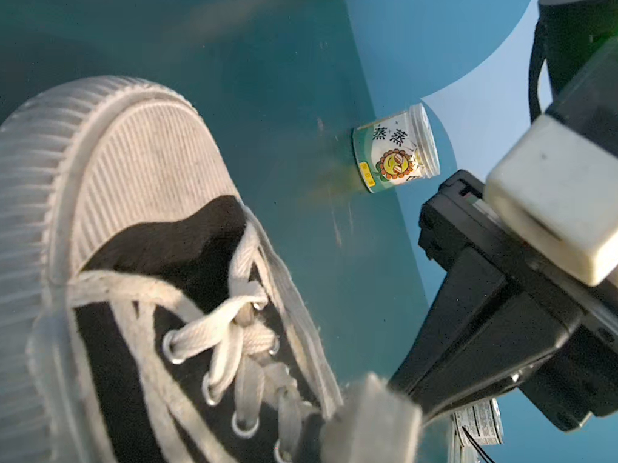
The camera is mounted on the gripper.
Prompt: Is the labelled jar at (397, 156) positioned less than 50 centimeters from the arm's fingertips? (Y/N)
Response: Y

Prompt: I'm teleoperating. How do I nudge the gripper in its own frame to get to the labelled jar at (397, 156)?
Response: right by 8.4 centimeters; down by 9.0 centimeters; forward by 35.6 centimeters

